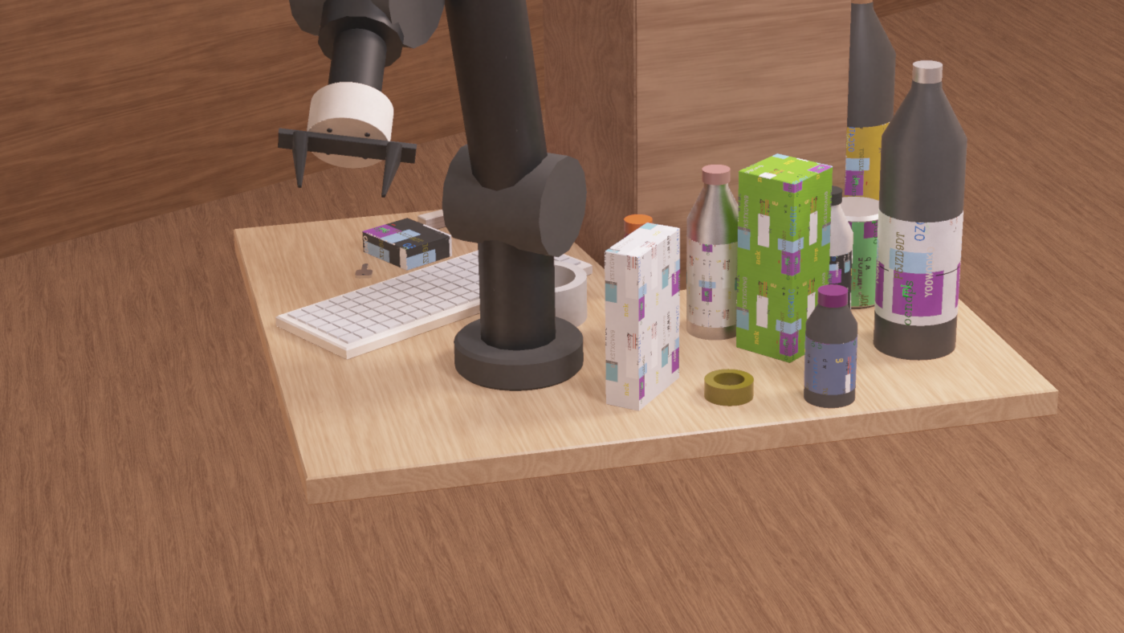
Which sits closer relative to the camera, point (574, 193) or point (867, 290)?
point (574, 193)

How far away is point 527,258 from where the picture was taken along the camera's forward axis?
226.8 centimetres

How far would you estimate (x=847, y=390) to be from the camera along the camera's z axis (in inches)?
88.23

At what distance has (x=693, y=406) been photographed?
88.69 inches

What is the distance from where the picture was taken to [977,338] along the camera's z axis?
240.2 cm

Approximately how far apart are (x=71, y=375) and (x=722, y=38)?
2060mm

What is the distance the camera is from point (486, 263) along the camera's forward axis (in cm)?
228.2

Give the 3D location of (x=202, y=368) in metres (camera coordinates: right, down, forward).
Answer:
(-0.674, 0.097, 4.166)

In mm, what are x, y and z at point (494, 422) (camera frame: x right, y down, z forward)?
(-68, 107, 2225)

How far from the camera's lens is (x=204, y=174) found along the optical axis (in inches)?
197.01

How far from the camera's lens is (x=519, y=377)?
2.285 metres

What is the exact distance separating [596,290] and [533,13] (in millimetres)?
3063

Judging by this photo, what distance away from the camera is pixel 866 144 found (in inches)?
102.34

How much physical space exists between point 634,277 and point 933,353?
0.367 m

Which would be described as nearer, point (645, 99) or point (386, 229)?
point (645, 99)

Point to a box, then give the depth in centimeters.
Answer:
(407, 243), 262.3 centimeters

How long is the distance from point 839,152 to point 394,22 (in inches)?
27.17

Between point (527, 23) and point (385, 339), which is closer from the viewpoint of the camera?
point (527, 23)
